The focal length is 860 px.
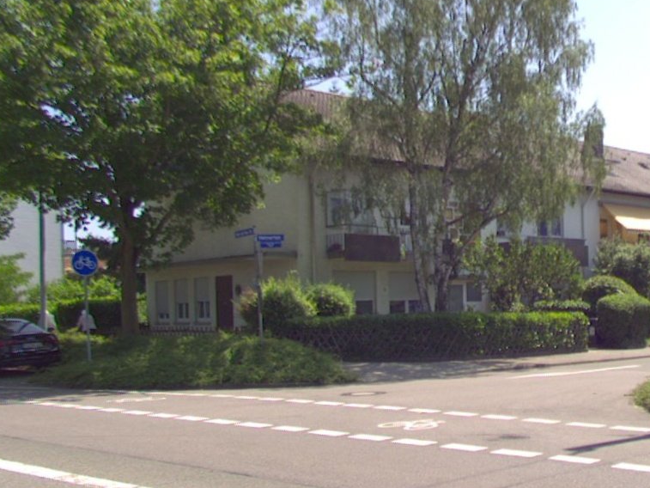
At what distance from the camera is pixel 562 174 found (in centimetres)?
2421

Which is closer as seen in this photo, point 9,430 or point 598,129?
point 9,430

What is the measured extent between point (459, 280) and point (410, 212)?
26.3 feet

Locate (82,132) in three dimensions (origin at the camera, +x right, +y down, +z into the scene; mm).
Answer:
(-6402, -2896, 25448)

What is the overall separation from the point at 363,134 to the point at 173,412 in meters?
11.8

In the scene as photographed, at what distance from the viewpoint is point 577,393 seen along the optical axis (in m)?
15.2

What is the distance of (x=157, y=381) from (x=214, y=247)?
14978mm

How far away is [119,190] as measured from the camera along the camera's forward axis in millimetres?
21953

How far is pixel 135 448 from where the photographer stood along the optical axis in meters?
10.1

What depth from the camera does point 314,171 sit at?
2941cm

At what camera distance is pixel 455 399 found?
1465cm

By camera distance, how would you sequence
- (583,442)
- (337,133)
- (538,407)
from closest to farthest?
1. (583,442)
2. (538,407)
3. (337,133)

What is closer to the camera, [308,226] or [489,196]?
[489,196]

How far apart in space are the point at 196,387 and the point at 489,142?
9387 mm

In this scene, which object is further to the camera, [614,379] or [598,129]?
[598,129]

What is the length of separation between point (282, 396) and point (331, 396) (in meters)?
1.14

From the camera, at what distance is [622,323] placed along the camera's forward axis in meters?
28.0

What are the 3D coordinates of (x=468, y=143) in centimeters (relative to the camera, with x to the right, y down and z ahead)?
(404, -279, 2409)

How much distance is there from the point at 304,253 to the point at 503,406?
55.2ft

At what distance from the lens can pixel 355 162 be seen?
2531 cm

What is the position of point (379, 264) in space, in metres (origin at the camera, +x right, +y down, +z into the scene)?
(1.89, 0.66, 29.73)

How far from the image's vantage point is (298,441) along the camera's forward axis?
397 inches

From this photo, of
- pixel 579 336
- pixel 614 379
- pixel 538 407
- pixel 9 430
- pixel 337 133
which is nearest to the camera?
pixel 9 430
